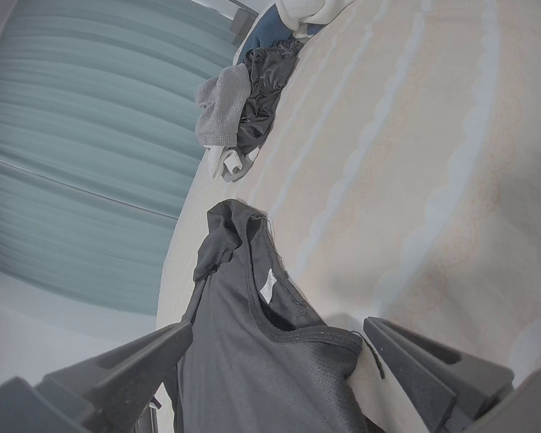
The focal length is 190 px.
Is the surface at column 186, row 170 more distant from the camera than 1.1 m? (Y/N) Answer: Y
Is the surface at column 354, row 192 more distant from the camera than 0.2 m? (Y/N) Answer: N
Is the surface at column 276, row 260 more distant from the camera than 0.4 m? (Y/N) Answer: N
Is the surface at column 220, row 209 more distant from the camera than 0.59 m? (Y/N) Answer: N
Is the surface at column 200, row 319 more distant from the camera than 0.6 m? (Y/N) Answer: N
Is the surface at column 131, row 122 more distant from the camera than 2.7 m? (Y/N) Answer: N
